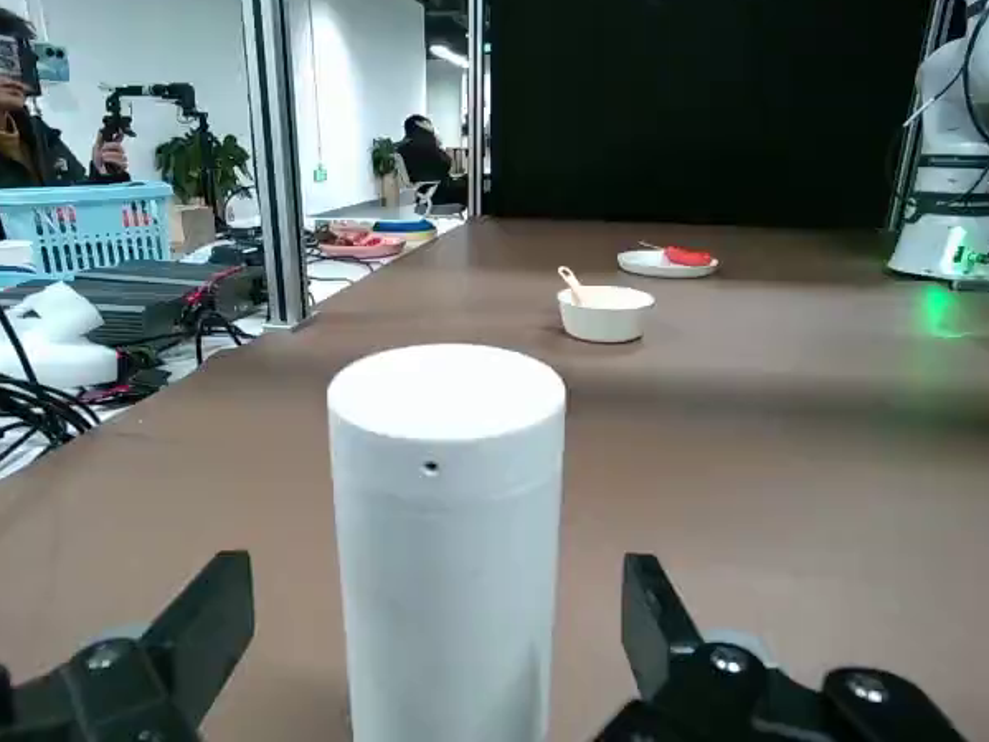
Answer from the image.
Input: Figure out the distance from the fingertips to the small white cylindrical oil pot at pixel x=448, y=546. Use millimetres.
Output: 17 mm.
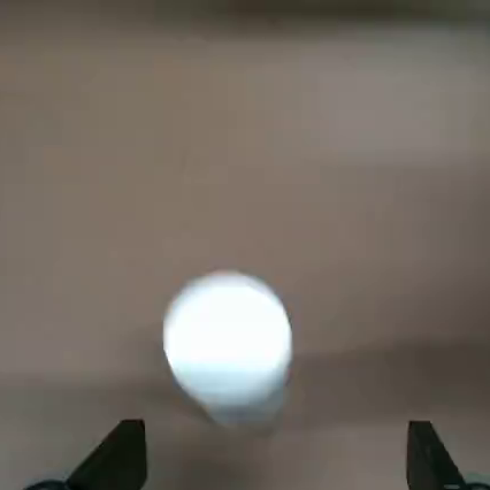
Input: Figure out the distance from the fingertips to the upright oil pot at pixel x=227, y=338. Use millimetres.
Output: 68 mm.
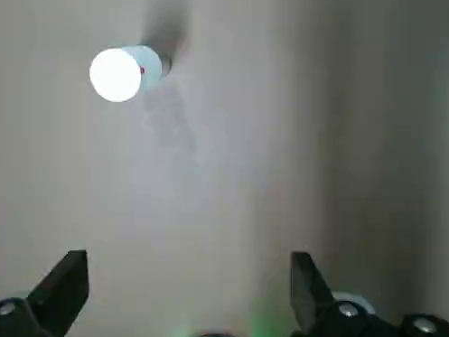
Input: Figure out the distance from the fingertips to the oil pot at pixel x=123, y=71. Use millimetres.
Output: 293 mm.
